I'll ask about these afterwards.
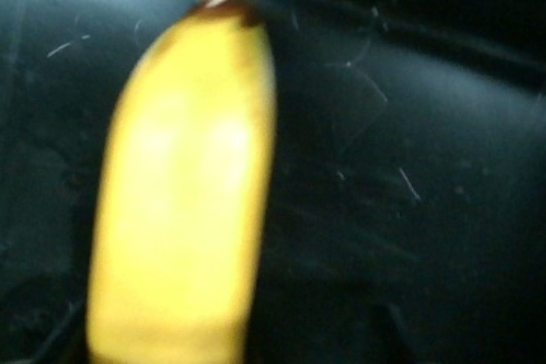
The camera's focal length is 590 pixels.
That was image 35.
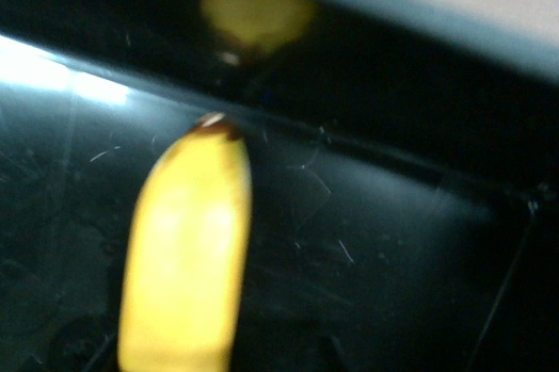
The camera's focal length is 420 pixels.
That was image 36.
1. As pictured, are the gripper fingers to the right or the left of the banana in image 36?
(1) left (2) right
(2)
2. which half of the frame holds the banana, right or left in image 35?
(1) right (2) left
(2)
